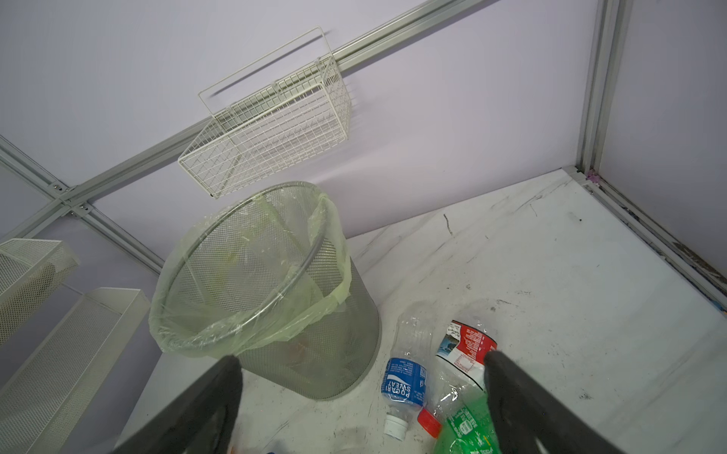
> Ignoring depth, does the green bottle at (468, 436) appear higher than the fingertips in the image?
No
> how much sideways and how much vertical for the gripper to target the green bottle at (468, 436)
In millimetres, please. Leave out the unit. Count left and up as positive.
(-128, -259)
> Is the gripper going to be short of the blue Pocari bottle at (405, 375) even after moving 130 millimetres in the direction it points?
Yes
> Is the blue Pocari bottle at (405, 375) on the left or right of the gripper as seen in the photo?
right
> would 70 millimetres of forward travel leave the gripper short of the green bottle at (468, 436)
Yes
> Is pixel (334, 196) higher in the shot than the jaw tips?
Yes
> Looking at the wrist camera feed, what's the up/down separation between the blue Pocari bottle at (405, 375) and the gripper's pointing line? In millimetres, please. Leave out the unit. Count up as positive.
-267
